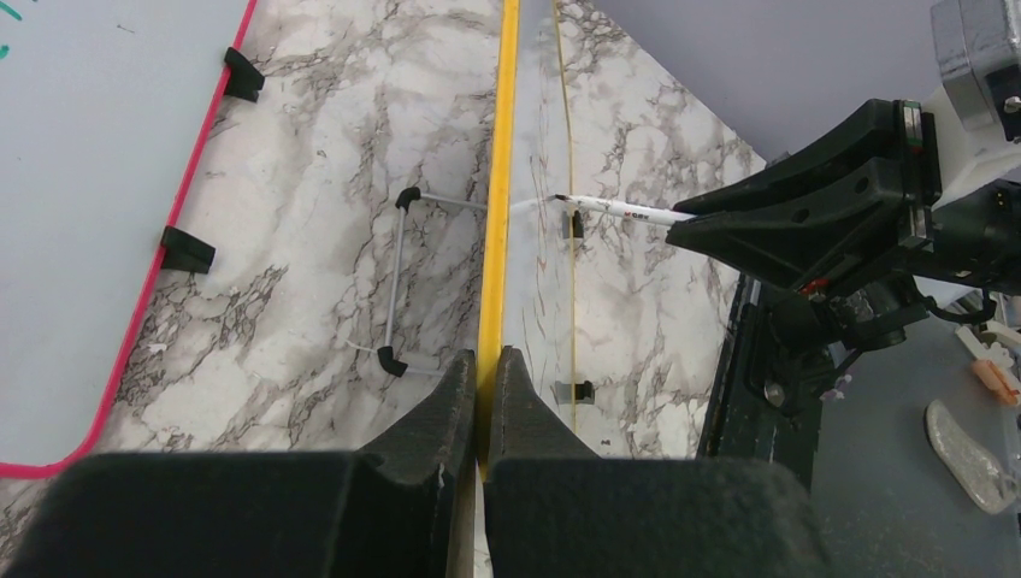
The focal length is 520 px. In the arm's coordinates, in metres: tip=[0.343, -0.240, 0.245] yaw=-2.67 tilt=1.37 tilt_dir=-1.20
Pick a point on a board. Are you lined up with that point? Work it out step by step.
Board: pixel (111, 63)
Where the gripper would land if it went straight down: (344, 471)
Error right in the picture ≈ -0.166 m
Error up in the picture ≈ 0.189 m
Picture right, in the arm's axes = (cos(yaw), sin(yaw)) = (cos(-2.67), sin(-2.67)) = (-0.891, -0.454)
Picture up, in the arm's axes = (-sin(yaw), cos(yaw)) = (0.454, -0.891)
Move = error right · picture right + error up · picture up = -0.166 · (-0.891, -0.454) + 0.189 · (0.454, -0.891) = (0.234, -0.093) m
Goal = tip + move = (0.343, -0.240) + (0.234, -0.093) = (0.577, -0.333) m
Distance to move = √(0.234² + (-0.093)²) = 0.252 m
Lined up (within 0.02 m)? 0.252 ≥ 0.02, so no
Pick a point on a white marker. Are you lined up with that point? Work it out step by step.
White marker: pixel (665, 217)
Where the gripper would land if it went straight down: (344, 471)
Error right in the picture ≈ 0.146 m
Error up in the picture ≈ 0.138 m
Picture right, in the arm's axes = (cos(yaw), sin(yaw)) = (cos(-2.67), sin(-2.67)) = (-0.891, -0.454)
Picture up, in the arm's axes = (-sin(yaw), cos(yaw)) = (0.454, -0.891)
Move = error right · picture right + error up · picture up = 0.146 · (-0.891, -0.454) + 0.138 · (0.454, -0.891) = (-0.067, -0.189) m
Goal = tip + move = (0.343, -0.240) + (-0.067, -0.189) = (0.276, -0.429) m
Distance to move = √((-0.067)² + (-0.189)²) = 0.201 m
Lined up (within 0.02 m)? 0.201 ≥ 0.02, so no
